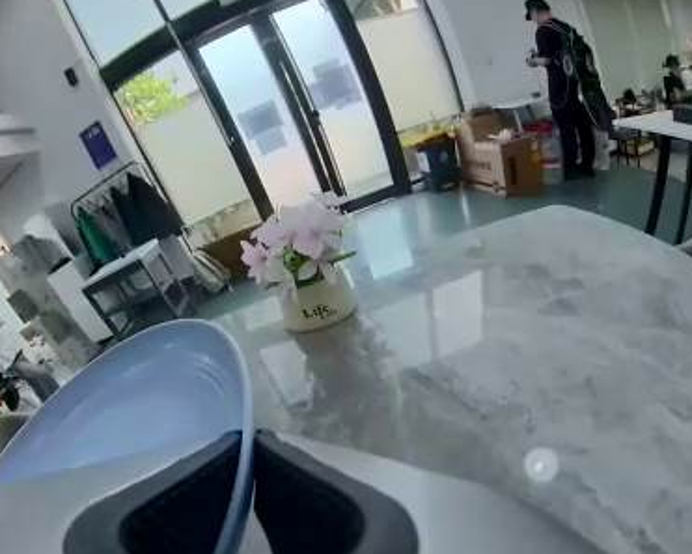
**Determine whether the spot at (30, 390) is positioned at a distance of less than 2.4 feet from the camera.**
No

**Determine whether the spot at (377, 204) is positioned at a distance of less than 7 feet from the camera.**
No

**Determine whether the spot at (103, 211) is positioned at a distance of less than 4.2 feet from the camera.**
No

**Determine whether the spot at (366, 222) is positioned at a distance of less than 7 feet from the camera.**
No

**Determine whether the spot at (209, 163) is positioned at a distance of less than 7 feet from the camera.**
No

